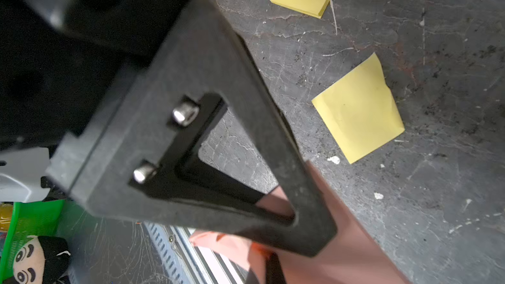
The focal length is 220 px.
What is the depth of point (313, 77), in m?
0.250
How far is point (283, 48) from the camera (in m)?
0.271
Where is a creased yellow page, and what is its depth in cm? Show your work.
Pixel: (356, 105)
Opposite edges: (343, 77), (384, 144)
Apparent size = √((384 − 343)² + (144 − 77)²) = 79 px
True size ≈ 7.7 cm
Distance = focal length × true size ÷ apparent size = 220 × 7.7 ÷ 79 = 21.4 cm
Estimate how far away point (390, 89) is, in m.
0.209
